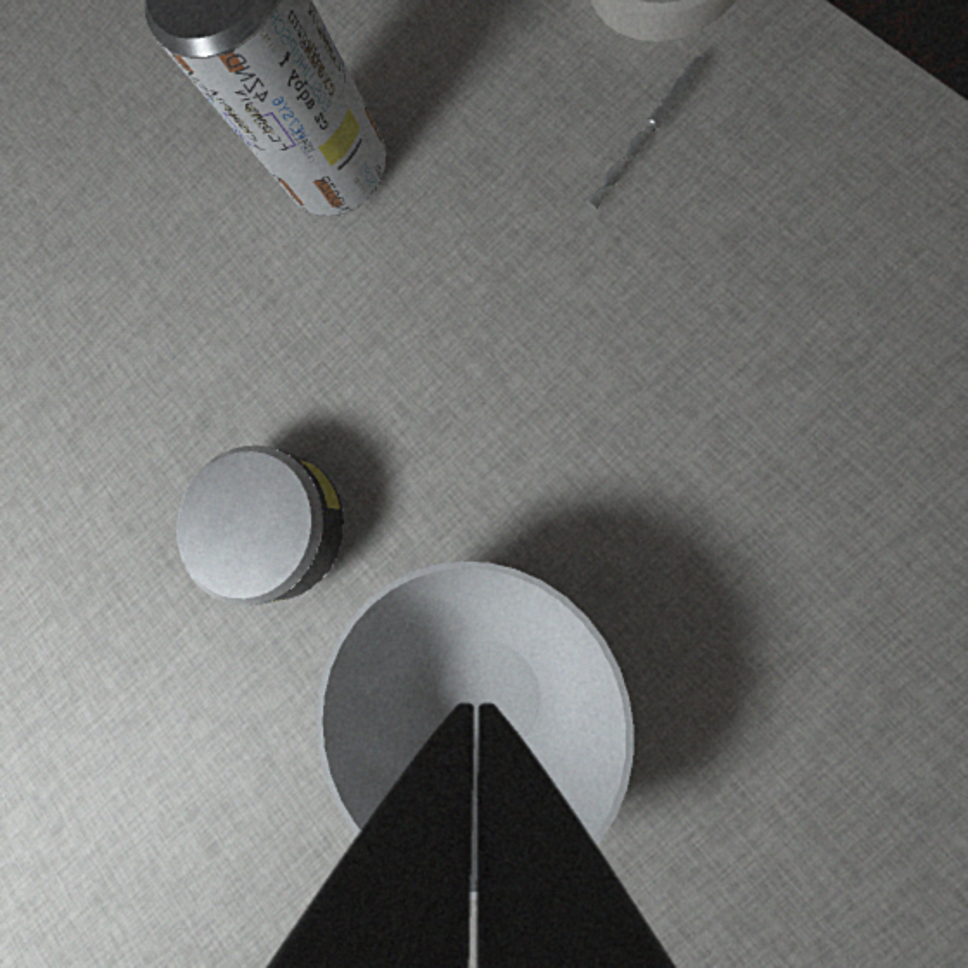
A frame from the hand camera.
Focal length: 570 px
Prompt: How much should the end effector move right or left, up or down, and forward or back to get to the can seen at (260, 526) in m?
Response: 0.113 metres to the left, 0.026 metres up and 0.163 metres forward.

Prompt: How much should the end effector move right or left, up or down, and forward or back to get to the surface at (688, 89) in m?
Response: 0.117 metres to the right, 0.267 metres up and 0.191 metres forward.

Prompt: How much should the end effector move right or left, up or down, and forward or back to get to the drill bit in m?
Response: 0.094 metres to the right, 0.242 metres up and 0.184 metres forward.

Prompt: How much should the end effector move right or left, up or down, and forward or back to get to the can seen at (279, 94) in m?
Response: 0.090 metres to the left, 0.225 metres up and 0.132 metres forward.

